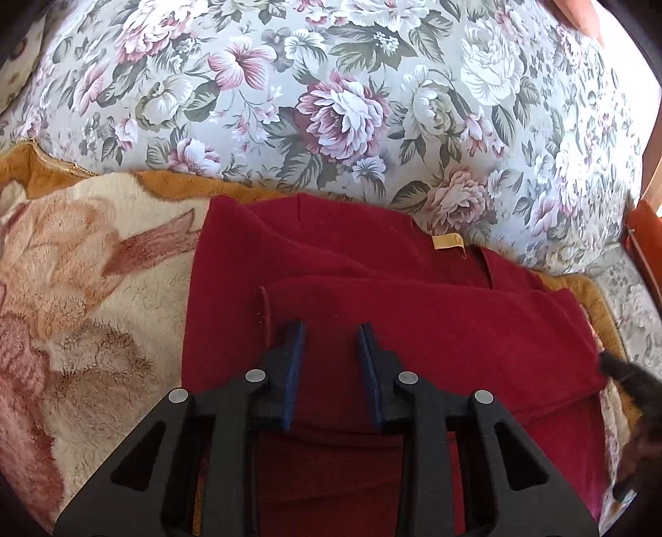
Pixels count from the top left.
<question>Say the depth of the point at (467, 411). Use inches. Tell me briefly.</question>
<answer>Looks like 2.5 inches.</answer>
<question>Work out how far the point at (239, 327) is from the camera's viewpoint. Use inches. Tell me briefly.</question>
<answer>It's 4.2 inches away.</answer>
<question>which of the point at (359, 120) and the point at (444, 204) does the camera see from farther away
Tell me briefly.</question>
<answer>The point at (444, 204), it's more distant.</answer>
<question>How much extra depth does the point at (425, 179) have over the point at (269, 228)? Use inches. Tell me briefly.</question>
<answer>Estimated 2.7 inches.</answer>
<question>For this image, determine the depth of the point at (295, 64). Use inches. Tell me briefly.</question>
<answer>Close to 6.7 inches.</answer>
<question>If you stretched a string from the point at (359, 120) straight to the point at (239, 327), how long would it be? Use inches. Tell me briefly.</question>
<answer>Approximately 7.7 inches.</answer>
